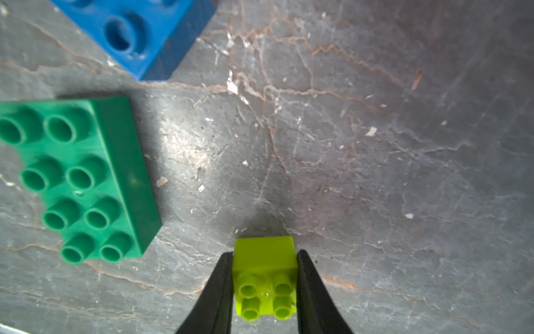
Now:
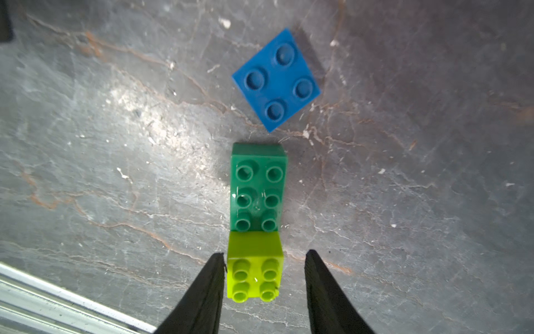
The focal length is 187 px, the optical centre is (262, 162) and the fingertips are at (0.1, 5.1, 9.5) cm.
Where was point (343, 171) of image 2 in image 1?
[307, 138]
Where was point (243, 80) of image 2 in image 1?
out of view
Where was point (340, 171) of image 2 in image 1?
[302, 140]
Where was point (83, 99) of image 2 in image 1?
out of view
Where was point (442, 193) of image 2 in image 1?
[486, 155]
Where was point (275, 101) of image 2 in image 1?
[115, 15]
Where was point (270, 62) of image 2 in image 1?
out of view
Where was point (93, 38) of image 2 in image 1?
out of view
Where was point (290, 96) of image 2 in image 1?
[148, 6]
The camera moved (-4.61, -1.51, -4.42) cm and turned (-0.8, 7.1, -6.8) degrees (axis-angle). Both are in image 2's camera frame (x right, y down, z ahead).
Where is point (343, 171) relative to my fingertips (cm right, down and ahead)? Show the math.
Match in image 1: (307, 138)
Lens distortion: small
Without the rotation = (307, 138) rotated by (0.8, -7.1, 6.8) degrees = (286, 140)
Disparity in x = 286 - 343 = -57 px
Pixels from centre = 286 - 262 = 24 px
Depth = (focal length * move right - pixels from centre * move ahead) / disparity = (187 * (-4.61) - 24 * (-4.42)) / (-57) = (-862.07 - (-106.08)) / (-57) = -755.99 / (-57) = 13.3 cm
Right of the camera = (x - centre x) * depth / focal length = (343 - 262) * 13.3 / 187 = 5.8 cm
Down from the camera = (y - centre y) * depth / focal length = (171 - 162) * 13.3 / 187 = 0.6 cm
From the fingertips = (right, down, depth) - fingertips = (5.8, 0.6, 13.3) - (0.1, 5.1, 9.5) = (5.7, -4.5, 3.8) cm
If I closed now, would that point be between the fingertips? no
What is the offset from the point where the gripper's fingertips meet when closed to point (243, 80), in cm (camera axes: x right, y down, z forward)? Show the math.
Match in image 1: out of view, so can't triangulate
Estimated depth: about 8.6 cm
Right of the camera: about -0.9 cm
Down from the camera: about -3.5 cm
From the fingertips = (right, down, depth) - fingertips = (-0.9, -3.5, 8.6) - (0.1, 5.1, 9.5) = (-1.0, -8.6, -0.9) cm
If I closed now, would that point be between the fingertips? no
